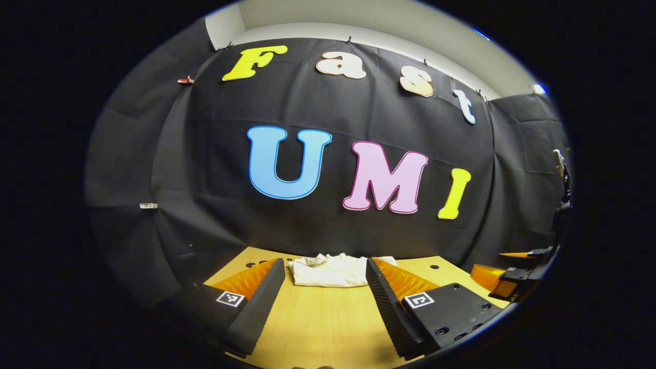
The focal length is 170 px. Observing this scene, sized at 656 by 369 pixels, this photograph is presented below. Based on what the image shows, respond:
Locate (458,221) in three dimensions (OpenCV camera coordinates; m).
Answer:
(0.731, 0.202, 0.684)

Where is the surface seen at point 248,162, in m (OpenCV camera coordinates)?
(-0.318, -0.121, 0.601)

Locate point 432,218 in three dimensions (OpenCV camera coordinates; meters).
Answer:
(0.516, 0.164, 0.678)

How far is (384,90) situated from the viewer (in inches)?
21.72

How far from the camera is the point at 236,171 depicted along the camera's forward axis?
60.6 centimetres

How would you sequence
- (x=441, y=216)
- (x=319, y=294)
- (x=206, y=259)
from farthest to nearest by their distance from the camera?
1. (x=441, y=216)
2. (x=206, y=259)
3. (x=319, y=294)

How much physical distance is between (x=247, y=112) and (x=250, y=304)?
0.721 meters

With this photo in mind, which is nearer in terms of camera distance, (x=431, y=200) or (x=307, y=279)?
(x=307, y=279)

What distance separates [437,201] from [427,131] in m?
0.373

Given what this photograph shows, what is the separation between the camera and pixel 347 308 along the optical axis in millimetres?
386

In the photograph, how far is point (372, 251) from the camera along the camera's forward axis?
0.728m

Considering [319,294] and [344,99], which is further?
[344,99]

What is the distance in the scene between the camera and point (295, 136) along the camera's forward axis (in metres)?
0.595

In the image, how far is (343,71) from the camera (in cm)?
53.3

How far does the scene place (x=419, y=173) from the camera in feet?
2.050

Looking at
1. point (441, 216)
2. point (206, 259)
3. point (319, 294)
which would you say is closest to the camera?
point (319, 294)

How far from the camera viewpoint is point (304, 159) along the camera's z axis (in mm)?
613

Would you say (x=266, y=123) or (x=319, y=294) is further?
(x=266, y=123)

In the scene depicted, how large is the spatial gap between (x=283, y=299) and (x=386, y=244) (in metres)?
0.543

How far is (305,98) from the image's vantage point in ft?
1.842

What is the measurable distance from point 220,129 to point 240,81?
27.8 centimetres

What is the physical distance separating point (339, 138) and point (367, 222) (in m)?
0.418

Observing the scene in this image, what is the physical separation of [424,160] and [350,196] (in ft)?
1.217
